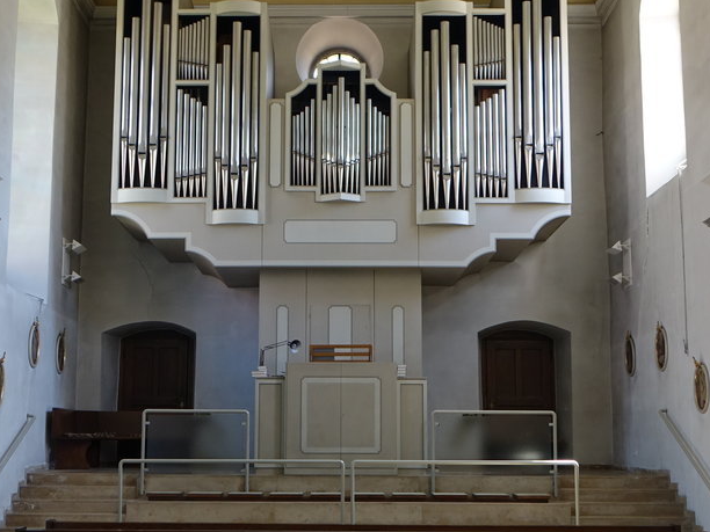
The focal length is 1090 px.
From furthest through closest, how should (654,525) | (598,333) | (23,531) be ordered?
1. (598,333)
2. (654,525)
3. (23,531)

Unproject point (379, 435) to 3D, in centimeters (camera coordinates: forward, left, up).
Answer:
(1205, -27, -188)

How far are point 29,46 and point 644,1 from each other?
23.2 ft

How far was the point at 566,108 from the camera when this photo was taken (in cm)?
1288

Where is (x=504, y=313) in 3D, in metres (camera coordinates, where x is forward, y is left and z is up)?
(14.44, -1.97, -0.63)

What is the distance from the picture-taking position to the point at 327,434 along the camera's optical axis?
12.1 m

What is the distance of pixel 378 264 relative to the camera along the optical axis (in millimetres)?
12862

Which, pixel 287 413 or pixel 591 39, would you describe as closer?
pixel 287 413

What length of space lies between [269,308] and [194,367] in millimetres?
1955

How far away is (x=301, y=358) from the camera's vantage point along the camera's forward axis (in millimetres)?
13127

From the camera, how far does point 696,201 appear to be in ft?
34.6

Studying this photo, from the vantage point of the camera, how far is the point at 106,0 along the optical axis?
565 inches

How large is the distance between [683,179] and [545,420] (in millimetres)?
3504

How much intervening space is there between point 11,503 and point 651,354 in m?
6.95

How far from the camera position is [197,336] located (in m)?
14.4

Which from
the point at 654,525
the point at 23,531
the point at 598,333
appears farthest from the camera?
the point at 598,333

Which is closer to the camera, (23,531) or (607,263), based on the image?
(23,531)

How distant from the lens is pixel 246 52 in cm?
1296

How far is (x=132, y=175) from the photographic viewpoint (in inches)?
499

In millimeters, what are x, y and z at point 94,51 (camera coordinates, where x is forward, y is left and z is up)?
(14598, 3490, 2871)

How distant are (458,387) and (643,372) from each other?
2.80 m

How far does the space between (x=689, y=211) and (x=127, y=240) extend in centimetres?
719
